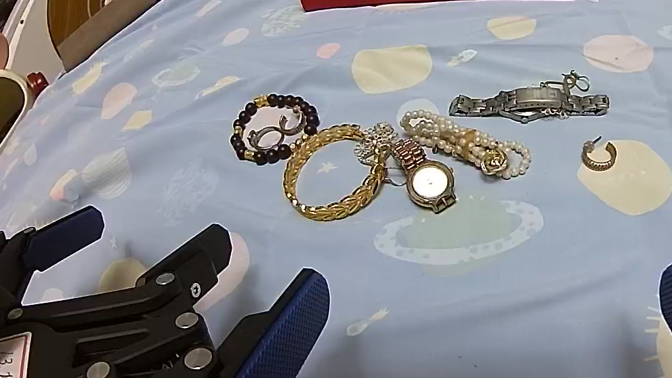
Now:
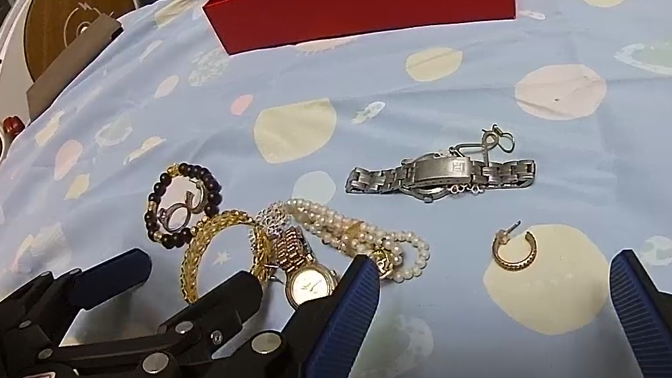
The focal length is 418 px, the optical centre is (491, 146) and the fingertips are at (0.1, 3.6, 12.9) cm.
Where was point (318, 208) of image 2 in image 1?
[437, 118]
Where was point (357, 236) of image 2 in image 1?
[473, 140]
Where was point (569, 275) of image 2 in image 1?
[643, 172]
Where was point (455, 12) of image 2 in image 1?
out of view
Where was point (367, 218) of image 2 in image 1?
[478, 129]
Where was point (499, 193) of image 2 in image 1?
[580, 118]
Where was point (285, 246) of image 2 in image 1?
[405, 149]
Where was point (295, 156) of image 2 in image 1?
[395, 88]
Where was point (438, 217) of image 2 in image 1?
[532, 134]
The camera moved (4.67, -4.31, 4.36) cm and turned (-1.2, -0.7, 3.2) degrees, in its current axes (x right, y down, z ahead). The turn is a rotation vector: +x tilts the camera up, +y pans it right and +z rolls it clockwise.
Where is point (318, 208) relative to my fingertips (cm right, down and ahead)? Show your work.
Same point in image 1: (437, 118)
Lens distortion: too large to triangulate
Depth: about 16.3 cm
Right of the camera: about -7.2 cm
Down from the camera: about 2.6 cm
Offset = (right, down, depth) - fingertips = (-7.2, 2.6, 16.3) - (0.1, 3.6, 12.9) = (-7.3, -1.0, 3.4) cm
Is that point where the fingertips would close? no
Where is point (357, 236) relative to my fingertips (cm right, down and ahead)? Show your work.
Same point in image 1: (473, 140)
Lens distortion: small
Corrected for the turn = (473, 140) rotated by (1.2, 0.7, -3.2) degrees = (478, 132)
Parallax in x = 478 - 357 = 121 px
Pixels from centre = 478 - 491 = -13 px
Depth = (focal length * move right - pixels from centre * move ahead) / parallax = (418 * 4.67 - (-13) * 4.36) / 121 = (1952.06 - (-56.68)) / 121 = 2008.74 / 121 = 16.6 cm
Right of the camera: about -5.6 cm
Down from the camera: about 3.8 cm
Offset = (right, down, depth) - fingertips = (-5.6, 3.8, 16.6) - (0.1, 3.6, 12.9) = (-5.7, 0.2, 3.7) cm
Is that point where the fingertips would close? no
